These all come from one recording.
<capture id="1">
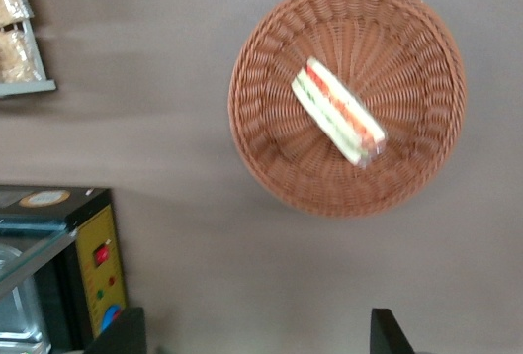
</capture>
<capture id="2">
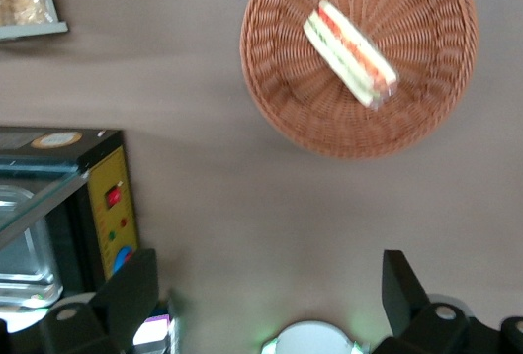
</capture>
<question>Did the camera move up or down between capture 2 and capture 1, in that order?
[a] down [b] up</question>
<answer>b</answer>
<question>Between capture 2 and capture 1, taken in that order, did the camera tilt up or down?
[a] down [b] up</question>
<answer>b</answer>
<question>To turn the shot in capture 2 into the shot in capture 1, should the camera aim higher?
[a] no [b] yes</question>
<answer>b</answer>
